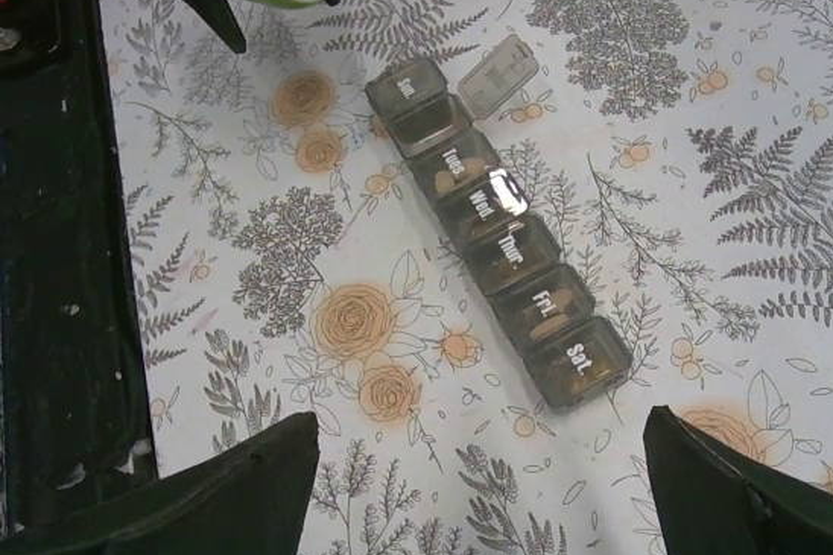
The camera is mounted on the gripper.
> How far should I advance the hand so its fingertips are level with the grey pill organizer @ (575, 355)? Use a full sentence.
Looking down the gripper's axis, the fingertips are behind the grey pill organizer @ (575, 355) by 7.4 cm.
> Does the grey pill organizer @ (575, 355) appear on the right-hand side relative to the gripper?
yes
